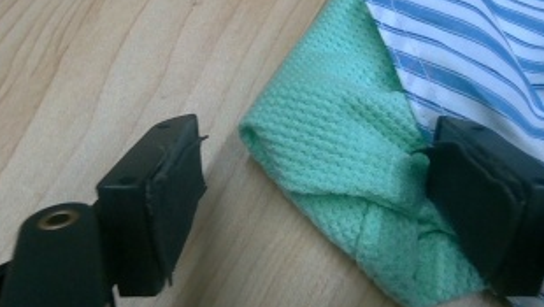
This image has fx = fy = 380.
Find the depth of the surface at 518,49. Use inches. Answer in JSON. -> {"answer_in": 4.5}
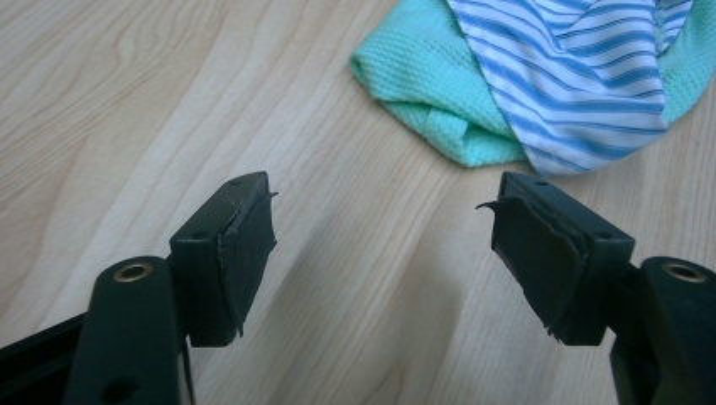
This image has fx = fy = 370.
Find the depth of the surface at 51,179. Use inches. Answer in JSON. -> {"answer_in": 4.9}
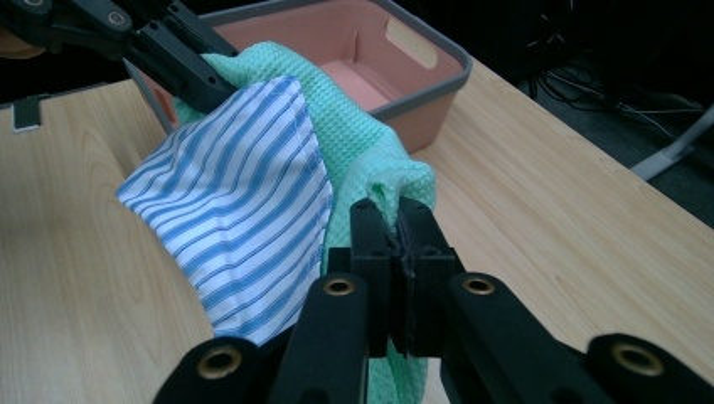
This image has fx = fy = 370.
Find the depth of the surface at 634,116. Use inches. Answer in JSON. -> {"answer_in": 62.3}
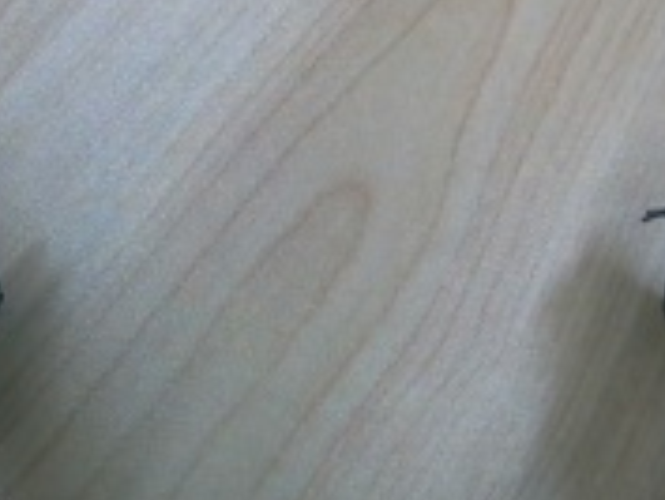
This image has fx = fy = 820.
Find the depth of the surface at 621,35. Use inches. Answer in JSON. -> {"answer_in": 4.7}
